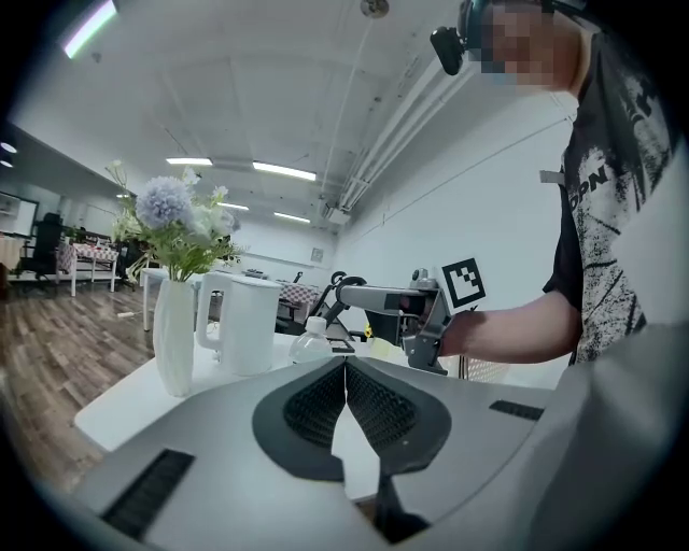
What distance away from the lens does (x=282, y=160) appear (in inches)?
130.23

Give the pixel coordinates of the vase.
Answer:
(173, 336)

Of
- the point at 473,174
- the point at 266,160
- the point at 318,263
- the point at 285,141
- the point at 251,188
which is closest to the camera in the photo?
the point at 473,174

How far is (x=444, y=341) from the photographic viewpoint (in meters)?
0.196

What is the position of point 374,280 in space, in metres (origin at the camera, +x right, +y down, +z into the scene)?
(0.485, 0.054, 2.620)

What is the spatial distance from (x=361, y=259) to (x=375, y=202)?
122.9 centimetres

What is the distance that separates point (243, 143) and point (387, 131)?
3308 millimetres

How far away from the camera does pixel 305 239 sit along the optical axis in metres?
6.214

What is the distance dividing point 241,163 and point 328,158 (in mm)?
2726

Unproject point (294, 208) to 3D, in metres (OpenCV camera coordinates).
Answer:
(-1.813, -2.512, 5.527)

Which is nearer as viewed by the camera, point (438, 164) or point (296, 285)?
point (438, 164)

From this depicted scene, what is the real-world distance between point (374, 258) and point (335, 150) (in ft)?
7.902

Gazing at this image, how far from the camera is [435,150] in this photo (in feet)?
4.814

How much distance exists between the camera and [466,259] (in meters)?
0.175

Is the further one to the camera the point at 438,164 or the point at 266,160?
the point at 266,160

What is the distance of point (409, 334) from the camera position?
0.212 meters

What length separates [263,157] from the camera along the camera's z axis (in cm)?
319.5

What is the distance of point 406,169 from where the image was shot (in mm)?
2082
